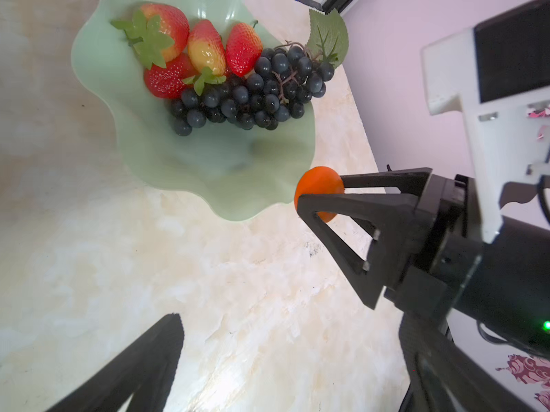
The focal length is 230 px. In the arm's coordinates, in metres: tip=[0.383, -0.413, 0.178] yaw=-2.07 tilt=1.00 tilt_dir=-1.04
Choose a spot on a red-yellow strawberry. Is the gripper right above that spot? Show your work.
Red-yellow strawberry: at (204, 40)
Where the gripper would land: (177, 304)
Gap right in the image ≈ -0.028 m, after correcting for the viewing angle (in raw pixels, the point is right of the landing spot)
Gap up in the image ≈ 0.215 m
Image right, in the arm's axes = (cos(yaw), sin(yaw)) = (cos(-2.07), sin(-2.07)) = (-0.479, -0.878)
Image up, in the arm's axes = (-sin(yaw), cos(yaw)) = (0.878, -0.479)
Move = gap right · image right + gap up · image up = -0.028 · (-0.479, -0.878) + 0.215 · (0.878, -0.479) = (0.202, -0.078) m
Target = tip + move = (0.383, -0.413) + (0.202, -0.078) = (0.585, -0.491) m
Length of the move = √(0.202² + (-0.078)²) = 0.217 m
Lined up (within 0.02 m)? 0.217 ≥ 0.02, so no
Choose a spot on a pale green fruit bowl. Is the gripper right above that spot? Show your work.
Pale green fruit bowl: at (241, 168)
Where the gripper would land: (177, 304)
Gap right in the image ≈ 0.049 m
Gap up in the image ≈ 0.140 m
Image right, in the arm's axes = (cos(yaw), sin(yaw)) = (cos(-2.07), sin(-2.07)) = (-0.479, -0.878)
Image up, in the arm's axes = (-sin(yaw), cos(yaw)) = (0.878, -0.479)
Move = gap right · image right + gap up · image up = 0.049 · (-0.479, -0.878) + 0.140 · (0.878, -0.479) = (0.099, -0.110) m
Target = tip + move = (0.383, -0.413) + (0.099, -0.110) = (0.482, -0.523) m
Length of the move = √(0.099² + (-0.110)²) = 0.148 m
Lined up (within 0.02 m)? 0.148 ≥ 0.02, so no
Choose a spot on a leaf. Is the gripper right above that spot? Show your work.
Leaf: at (328, 36)
Where the gripper would land: (177, 304)
Gap right in the image ≈ 0.094 m
Gap up in the image ≈ 0.271 m
Image right, in the arm's axes = (cos(yaw), sin(yaw)) = (cos(-2.07), sin(-2.07)) = (-0.479, -0.878)
Image up, in the arm's axes = (-sin(yaw), cos(yaw)) = (0.878, -0.479)
Move = gap right · image right + gap up · image up = 0.094 · (-0.479, -0.878) + 0.271 · (0.878, -0.479) = (0.193, -0.212) m
Target = tip + move = (0.383, -0.413) + (0.193, -0.212) = (0.576, -0.625) m
Length of the move = √(0.193² + (-0.212)²) = 0.287 m
Lined up (within 0.02 m)? 0.287 ≥ 0.02, so no
